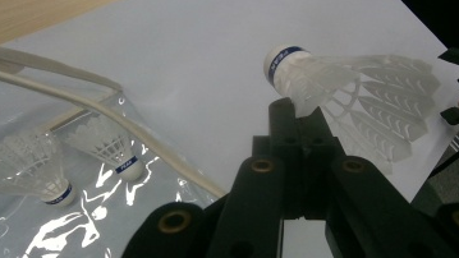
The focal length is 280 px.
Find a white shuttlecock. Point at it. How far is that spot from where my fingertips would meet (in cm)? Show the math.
Where the fingertips would meet: at (288, 123), depth ≈ 11.4 cm
White shuttlecock: at (28, 170), depth ≈ 24.6 cm
Forward = object depth - fingertip depth = 24.6 - 11.4 = 13.2 cm
Right of the fingertips ≈ -22.1 cm
Down from the fingertips ≈ 5.1 cm
Straight-line distance = √(forward² + right² + down²) = √(13.2² + (-22.1)² + 5.1²) = 26.2 cm
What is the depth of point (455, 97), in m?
0.52
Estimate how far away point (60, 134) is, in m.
0.31
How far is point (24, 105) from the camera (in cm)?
31.2
